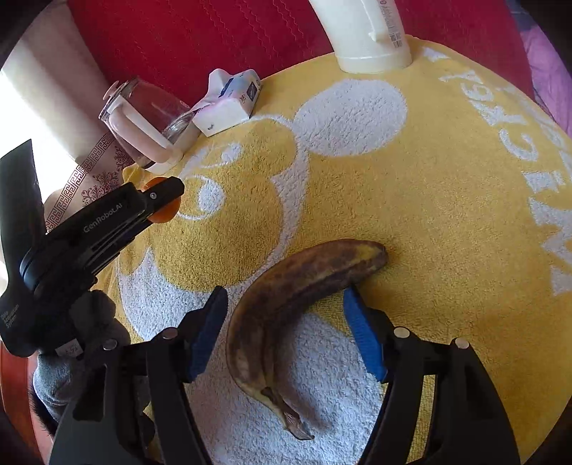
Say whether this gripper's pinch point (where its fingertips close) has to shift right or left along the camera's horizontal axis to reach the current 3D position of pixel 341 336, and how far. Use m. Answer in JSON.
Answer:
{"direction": "right", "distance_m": 0.032}

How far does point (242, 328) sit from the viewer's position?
0.11 meters

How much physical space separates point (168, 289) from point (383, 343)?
20.4cm

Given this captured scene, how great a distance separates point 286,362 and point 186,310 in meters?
0.10

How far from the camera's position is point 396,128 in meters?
0.16

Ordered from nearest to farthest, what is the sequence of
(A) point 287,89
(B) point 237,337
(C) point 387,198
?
(B) point 237,337, (C) point 387,198, (A) point 287,89

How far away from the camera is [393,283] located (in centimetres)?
11.2

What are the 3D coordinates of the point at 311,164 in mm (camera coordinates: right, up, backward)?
(26, 63, -188)

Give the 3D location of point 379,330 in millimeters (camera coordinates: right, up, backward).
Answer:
(39, -39, -77)

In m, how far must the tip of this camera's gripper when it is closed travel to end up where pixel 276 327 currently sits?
0.02

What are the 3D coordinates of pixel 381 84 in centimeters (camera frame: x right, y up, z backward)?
(11.7, 17.9, -19.8)

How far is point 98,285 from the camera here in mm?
299

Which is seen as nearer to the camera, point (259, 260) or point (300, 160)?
point (259, 260)

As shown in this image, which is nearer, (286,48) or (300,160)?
(300,160)

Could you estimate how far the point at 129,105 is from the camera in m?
0.24

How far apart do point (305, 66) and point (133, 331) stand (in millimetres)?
486

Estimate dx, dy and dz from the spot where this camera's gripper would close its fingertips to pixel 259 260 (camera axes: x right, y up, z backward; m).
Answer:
(-0.019, 0.017, -0.035)

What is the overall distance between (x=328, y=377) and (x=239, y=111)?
0.33 m

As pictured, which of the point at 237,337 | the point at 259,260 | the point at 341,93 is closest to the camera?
the point at 237,337

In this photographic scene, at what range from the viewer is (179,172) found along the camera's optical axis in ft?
1.04

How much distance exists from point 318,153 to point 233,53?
2.092ft

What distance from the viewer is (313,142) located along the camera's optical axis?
0.658ft

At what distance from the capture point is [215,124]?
1.012 ft

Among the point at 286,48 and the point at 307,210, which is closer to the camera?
the point at 307,210

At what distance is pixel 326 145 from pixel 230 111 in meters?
0.18

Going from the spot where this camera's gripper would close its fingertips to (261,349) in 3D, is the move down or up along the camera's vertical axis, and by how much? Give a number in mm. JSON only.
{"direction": "down", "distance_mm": 25}

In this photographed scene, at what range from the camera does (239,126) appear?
0.30 meters
